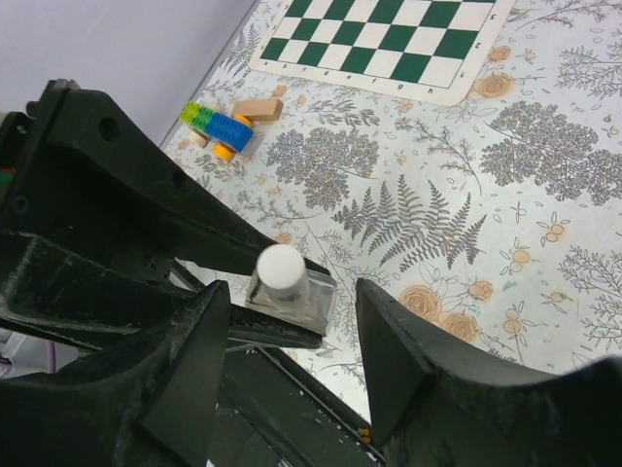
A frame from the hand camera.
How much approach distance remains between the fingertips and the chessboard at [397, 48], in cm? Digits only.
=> 41.3
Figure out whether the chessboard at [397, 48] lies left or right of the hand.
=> right
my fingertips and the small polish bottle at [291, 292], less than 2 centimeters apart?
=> Yes.
